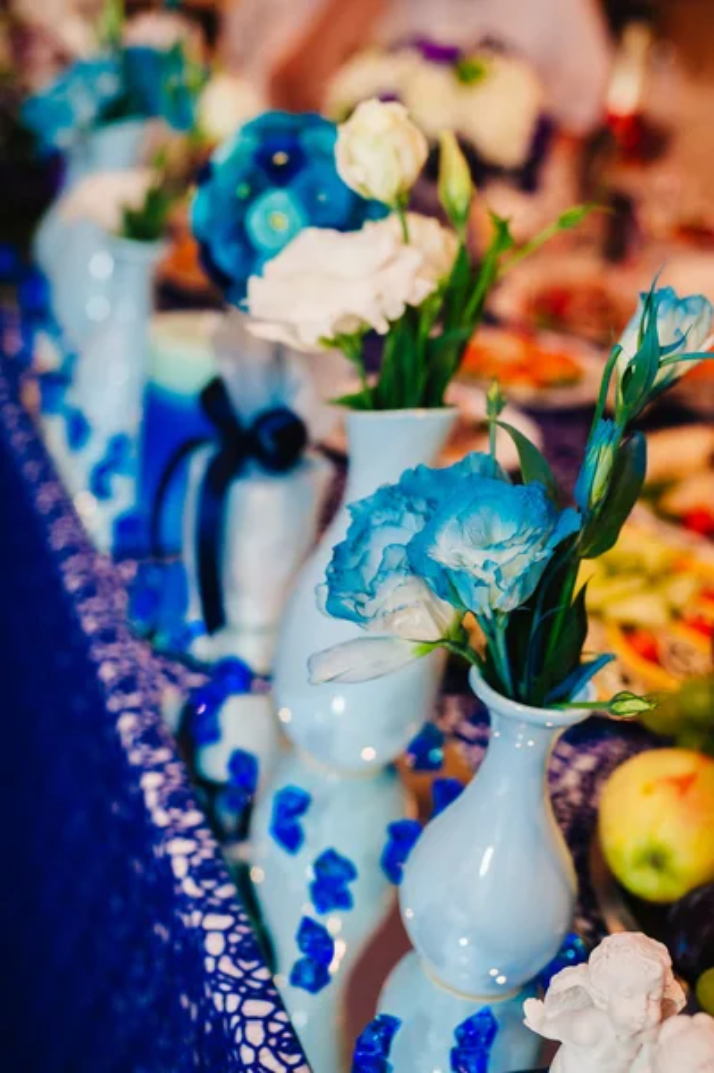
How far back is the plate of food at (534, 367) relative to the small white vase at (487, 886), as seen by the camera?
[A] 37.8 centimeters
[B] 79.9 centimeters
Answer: [B]
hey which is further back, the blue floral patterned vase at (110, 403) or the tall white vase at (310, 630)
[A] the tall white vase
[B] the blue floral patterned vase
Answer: [B]
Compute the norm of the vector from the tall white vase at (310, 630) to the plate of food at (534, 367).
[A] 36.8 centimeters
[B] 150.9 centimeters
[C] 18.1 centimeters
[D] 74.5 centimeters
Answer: [D]
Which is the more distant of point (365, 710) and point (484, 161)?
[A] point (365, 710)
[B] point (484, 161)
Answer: [B]
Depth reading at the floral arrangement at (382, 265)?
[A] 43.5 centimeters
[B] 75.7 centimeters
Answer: [B]
